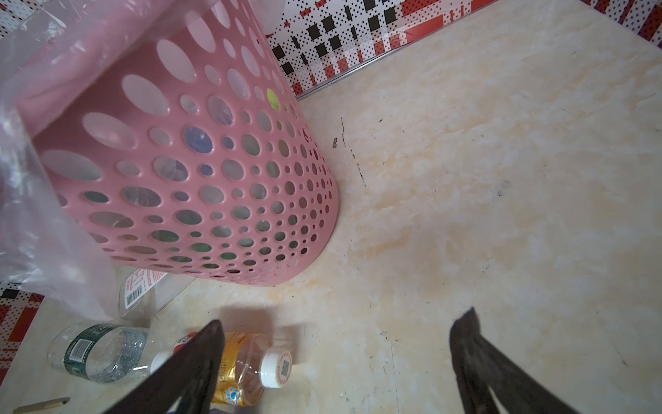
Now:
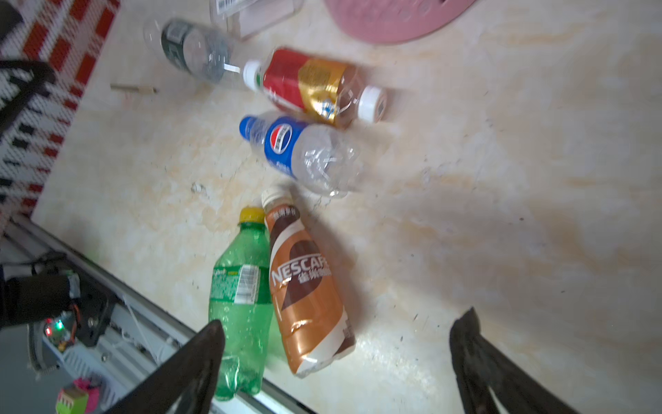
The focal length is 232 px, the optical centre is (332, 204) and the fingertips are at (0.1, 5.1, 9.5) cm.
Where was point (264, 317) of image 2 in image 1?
out of view
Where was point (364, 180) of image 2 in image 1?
out of view
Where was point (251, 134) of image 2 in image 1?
out of view
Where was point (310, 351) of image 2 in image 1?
out of view
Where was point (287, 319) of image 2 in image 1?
out of view
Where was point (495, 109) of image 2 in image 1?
[384, 320]
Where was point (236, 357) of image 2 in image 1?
out of view
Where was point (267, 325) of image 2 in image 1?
out of view
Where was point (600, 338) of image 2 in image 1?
out of view
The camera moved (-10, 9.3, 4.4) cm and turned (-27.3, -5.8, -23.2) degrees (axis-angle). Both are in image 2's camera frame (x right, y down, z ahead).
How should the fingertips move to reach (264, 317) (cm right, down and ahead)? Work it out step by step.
Same point in image 1: out of view, so can't triangulate
Depth by eye ≈ 21.5 cm
Right of the camera ≈ -6.4 cm
Down from the camera ≈ 9.8 cm
Offset = (right, down, depth) - fingertips = (-6.4, 9.8, 21.5) - (0.1, 5.1, 9.5) = (-6.5, 4.7, 12.0) cm
Between the fingers? no
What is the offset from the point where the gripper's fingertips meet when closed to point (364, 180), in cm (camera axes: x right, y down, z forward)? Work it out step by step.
Same point in image 1: out of view, so can't triangulate
Depth by eye ≈ 24.6 cm
Right of the camera ≈ 3.4 cm
Down from the camera ≈ -2.3 cm
Offset = (right, down, depth) - fingertips = (3.4, -2.3, 24.6) - (0.1, 5.1, 9.5) = (3.3, -7.4, 15.1) cm
Between the fingers? no
